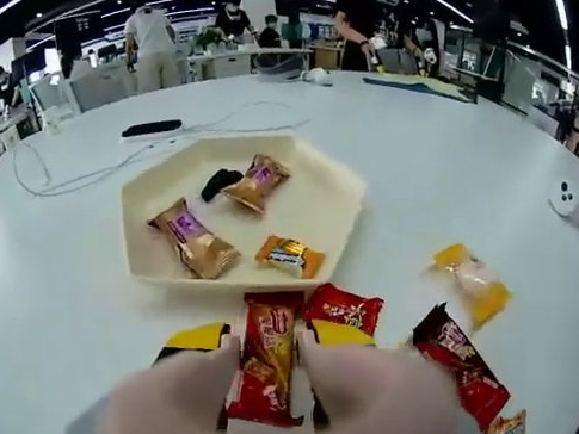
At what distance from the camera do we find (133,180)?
20.3 centimetres

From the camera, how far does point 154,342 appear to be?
124 mm

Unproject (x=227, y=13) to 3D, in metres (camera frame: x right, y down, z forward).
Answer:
(-0.833, -3.007, 2.757)

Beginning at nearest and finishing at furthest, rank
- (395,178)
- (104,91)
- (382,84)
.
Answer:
1. (395,178)
2. (382,84)
3. (104,91)

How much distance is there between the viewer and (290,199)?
23.2cm

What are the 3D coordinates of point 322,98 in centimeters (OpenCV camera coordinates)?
(8.4, -27.9, 54.9)

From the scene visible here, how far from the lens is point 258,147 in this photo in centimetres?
27.6

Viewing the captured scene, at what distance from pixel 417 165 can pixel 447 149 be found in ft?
0.382

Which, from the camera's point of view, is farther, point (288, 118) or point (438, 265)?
point (288, 118)

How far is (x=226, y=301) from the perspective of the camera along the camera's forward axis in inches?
6.03

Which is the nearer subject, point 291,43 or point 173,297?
point 173,297

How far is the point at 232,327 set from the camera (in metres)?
0.139

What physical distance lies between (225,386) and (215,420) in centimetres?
1.7

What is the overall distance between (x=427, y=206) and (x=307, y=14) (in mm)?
5987

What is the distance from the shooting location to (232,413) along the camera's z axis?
0.096 metres

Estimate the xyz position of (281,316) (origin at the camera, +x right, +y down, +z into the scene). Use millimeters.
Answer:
(-4, 55, 132)

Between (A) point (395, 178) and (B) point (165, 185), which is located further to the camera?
(A) point (395, 178)

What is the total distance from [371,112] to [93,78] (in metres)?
1.677

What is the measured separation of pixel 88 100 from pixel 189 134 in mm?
1513

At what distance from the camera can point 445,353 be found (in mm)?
111

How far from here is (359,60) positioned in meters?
1.146

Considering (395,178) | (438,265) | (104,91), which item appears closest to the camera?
(438,265)

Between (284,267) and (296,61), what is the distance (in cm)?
73.6
